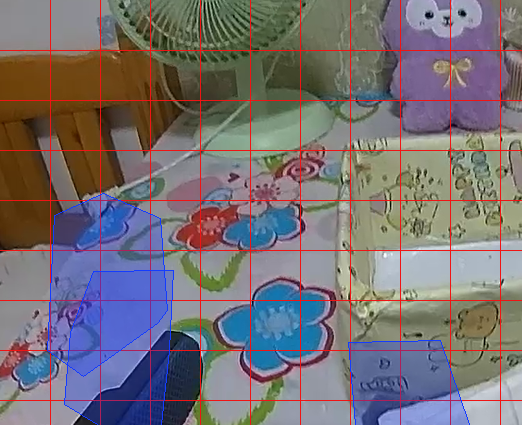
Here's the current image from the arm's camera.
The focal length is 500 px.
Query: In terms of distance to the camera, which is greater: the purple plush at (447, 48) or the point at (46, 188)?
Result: the point at (46, 188)
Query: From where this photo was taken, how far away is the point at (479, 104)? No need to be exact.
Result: 51 centimeters
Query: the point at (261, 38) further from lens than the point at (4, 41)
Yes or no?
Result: no
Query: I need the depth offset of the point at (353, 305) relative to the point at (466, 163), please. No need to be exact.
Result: -11 centimeters
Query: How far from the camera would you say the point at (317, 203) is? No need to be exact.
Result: 46 centimeters
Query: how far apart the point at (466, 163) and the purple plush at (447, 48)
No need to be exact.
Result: 25 centimeters
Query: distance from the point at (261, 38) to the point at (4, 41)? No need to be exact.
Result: 54 centimeters
